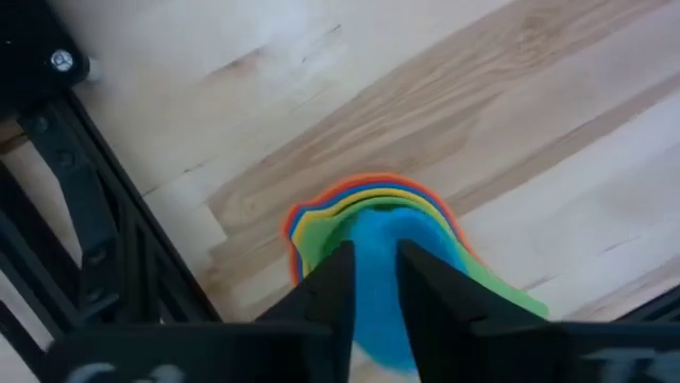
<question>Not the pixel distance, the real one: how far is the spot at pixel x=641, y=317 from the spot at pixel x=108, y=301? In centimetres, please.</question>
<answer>Around 34.0 cm, point to point.</answer>
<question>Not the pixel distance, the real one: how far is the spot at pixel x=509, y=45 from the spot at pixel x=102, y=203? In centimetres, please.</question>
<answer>Around 24.0 cm, point to point.</answer>
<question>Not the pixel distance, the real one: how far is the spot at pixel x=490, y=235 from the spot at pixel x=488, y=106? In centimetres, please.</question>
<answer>Around 8.3 cm, point to point.</answer>
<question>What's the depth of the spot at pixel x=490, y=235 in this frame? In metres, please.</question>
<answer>The depth is 0.228 m.</answer>
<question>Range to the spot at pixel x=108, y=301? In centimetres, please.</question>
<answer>14.3 cm from the camera.</answer>
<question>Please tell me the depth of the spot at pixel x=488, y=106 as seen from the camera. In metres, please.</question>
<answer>Estimated at 0.208 m.</answer>
